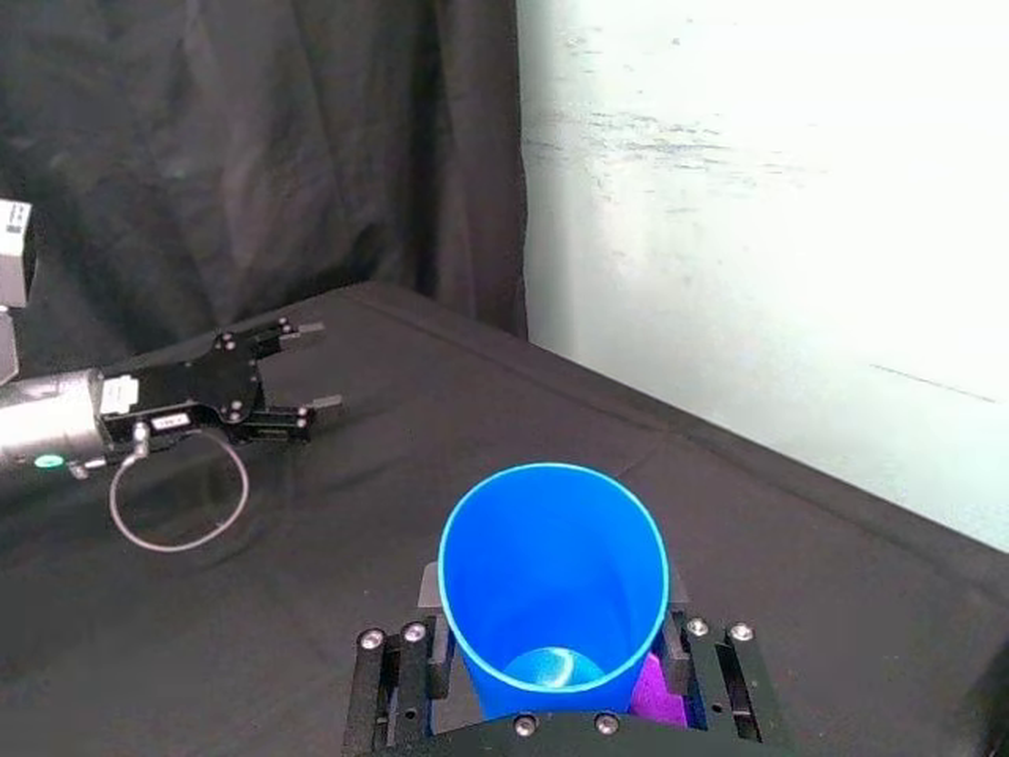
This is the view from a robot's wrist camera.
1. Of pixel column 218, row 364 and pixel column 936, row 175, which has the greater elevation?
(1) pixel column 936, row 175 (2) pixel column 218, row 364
1
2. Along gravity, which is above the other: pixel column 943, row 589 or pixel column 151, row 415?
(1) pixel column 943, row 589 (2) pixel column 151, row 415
2
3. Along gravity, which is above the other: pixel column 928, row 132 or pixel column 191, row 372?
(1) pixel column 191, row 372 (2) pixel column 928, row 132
2
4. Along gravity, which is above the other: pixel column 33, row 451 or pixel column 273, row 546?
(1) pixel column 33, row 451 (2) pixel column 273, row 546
1
